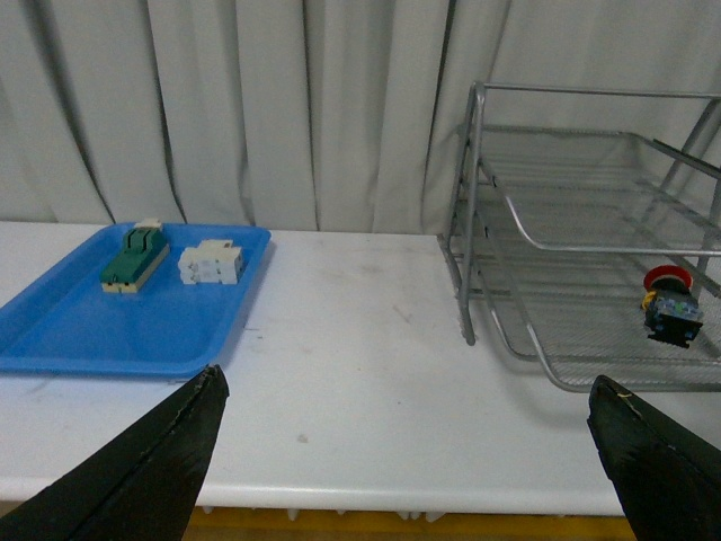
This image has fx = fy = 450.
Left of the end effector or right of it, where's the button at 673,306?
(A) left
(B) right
B
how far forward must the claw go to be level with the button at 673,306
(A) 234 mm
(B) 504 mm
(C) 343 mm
A
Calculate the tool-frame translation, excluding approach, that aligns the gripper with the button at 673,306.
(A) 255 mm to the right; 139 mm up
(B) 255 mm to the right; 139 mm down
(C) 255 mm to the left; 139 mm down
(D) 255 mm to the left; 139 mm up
B
